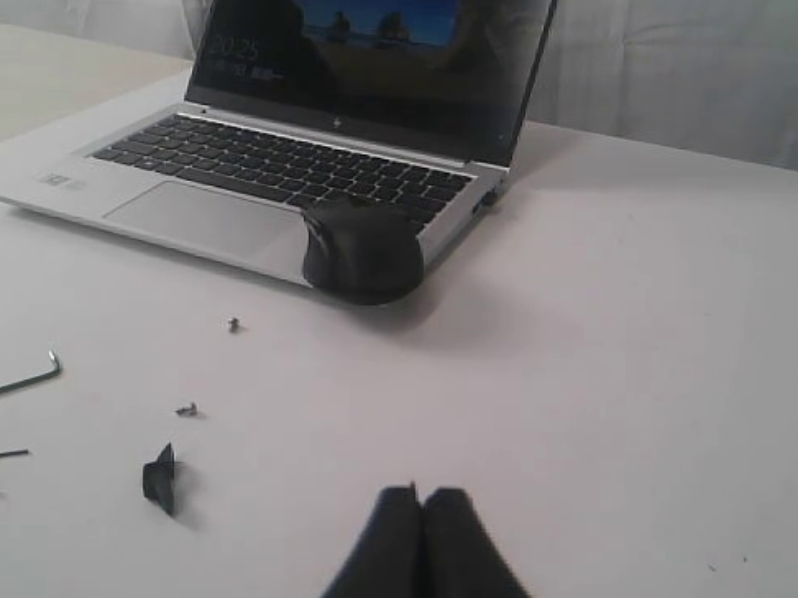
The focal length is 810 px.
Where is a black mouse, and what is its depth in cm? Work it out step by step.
Location: (362, 260)
Opposite edges: (307, 252), (420, 249)
Apparent span = sqrt((420 - 307)^2 + (252 - 249)^2) = 113 px
True span ≈ 6.4 cm
Distance = focal length * true span / apparent span = 810 * 6.4 / 113 = 45.9 cm
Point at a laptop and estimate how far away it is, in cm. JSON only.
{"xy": [366, 86], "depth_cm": 64.0}
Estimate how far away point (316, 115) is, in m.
0.651
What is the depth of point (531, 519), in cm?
33.8
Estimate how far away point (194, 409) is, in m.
0.387
